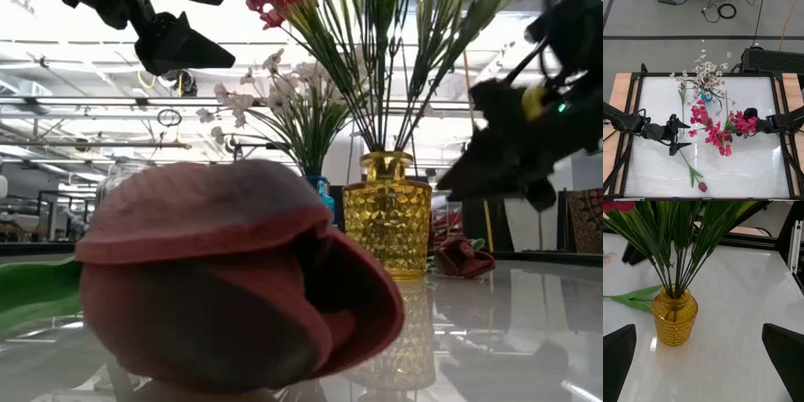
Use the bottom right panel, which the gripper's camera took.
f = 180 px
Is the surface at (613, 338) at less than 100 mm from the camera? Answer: Yes.
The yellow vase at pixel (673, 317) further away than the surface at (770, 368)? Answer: No.
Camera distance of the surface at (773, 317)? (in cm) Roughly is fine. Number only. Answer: 41
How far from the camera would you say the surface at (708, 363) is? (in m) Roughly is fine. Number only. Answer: 0.31
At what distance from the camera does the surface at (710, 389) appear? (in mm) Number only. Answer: 277
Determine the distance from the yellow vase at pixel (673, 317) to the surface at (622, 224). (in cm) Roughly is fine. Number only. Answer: 16
